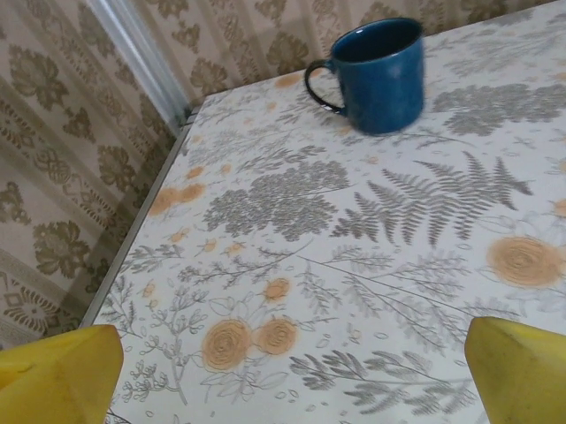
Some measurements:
Question: Tell me the distance between the camera and the point at (55, 370). No need to be exact.
Answer: 0.07 meters

Question: From the camera's point of view, is the point at (440, 163) or the point at (38, 247) farther away?
Answer: the point at (38, 247)

Question: How far is the point at (310, 275) from me, looking through this camera? No need to be exact.
Answer: 0.28 meters

